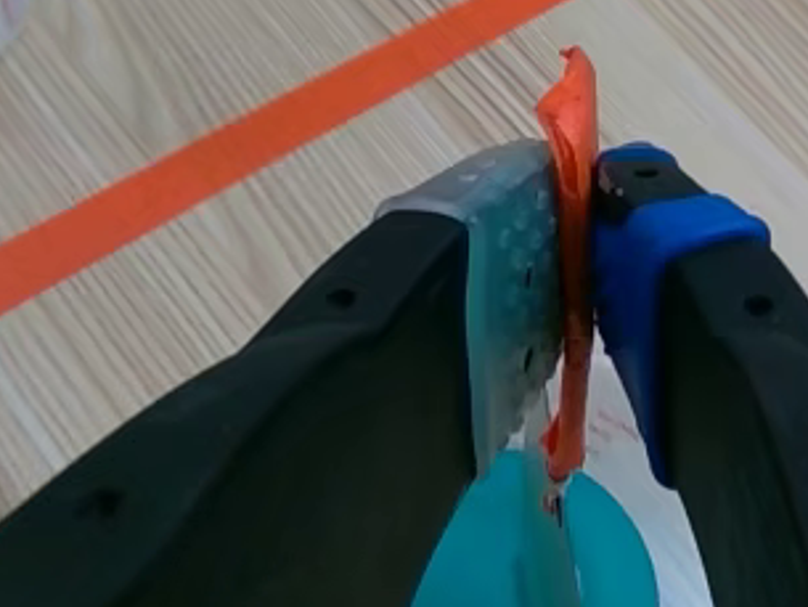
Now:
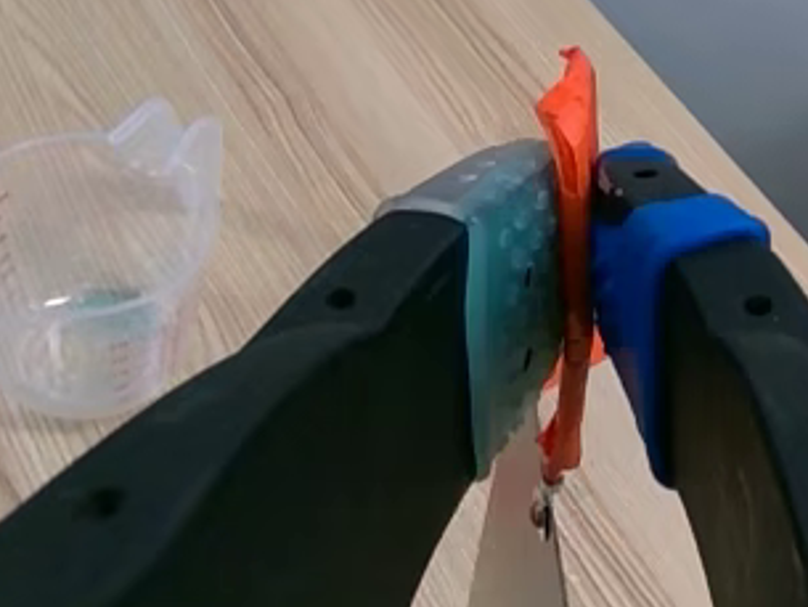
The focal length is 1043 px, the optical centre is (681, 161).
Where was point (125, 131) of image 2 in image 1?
out of view
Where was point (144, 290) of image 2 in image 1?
out of view
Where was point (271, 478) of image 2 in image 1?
on the gripper
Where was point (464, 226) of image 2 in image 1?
on the gripper
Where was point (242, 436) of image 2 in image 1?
on the gripper
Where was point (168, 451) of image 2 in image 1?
on the gripper
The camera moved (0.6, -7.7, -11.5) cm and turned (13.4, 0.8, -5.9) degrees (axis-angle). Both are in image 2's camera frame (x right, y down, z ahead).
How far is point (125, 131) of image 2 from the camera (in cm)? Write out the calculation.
In image 1: out of view, so can't triangulate
Depth by eye ≈ 42.1 cm
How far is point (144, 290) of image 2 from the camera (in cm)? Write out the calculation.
In image 1: out of view, so can't triangulate
Depth by eye ≈ 45.3 cm
